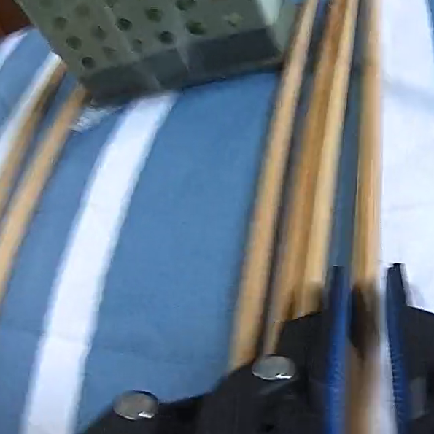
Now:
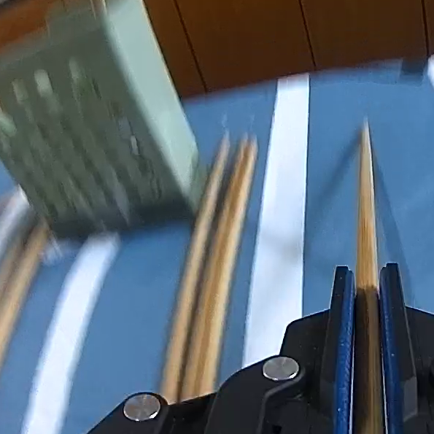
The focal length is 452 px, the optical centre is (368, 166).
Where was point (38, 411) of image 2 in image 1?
[57, 333]
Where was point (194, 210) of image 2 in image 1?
[281, 52]
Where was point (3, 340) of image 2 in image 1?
[17, 236]
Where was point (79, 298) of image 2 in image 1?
[118, 173]
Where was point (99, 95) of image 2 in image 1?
out of view
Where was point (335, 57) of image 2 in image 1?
out of view
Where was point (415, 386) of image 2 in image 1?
on the gripper
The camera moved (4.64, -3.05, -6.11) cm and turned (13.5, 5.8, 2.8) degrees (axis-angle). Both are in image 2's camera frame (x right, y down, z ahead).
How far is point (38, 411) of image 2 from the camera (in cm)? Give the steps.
Same point in image 1: (57, 333)
Lens distortion: too large to triangulate
Depth ≈ 16.9 cm
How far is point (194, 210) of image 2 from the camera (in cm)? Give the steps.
Same point in image 1: (281, 52)
Lens distortion: too large to triangulate
Depth ≈ 27.4 cm
